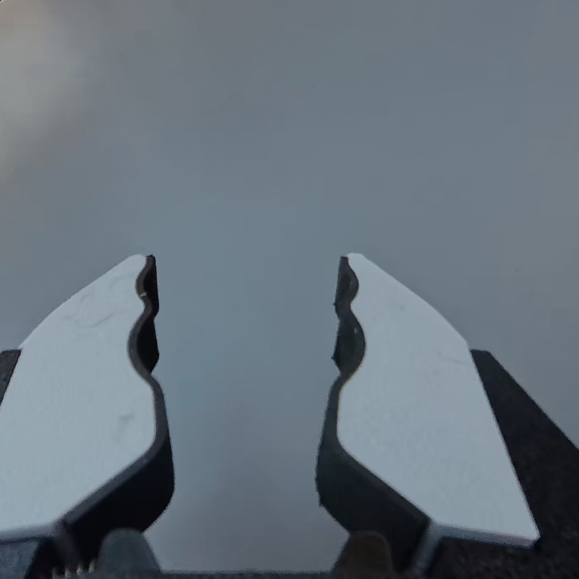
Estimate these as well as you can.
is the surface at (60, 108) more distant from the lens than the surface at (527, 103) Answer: Yes
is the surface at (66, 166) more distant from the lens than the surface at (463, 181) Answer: Yes
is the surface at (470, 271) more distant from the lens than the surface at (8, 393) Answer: Yes
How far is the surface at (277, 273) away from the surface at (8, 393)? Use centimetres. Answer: 14.4 cm
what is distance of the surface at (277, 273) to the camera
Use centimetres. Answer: 21.1 cm
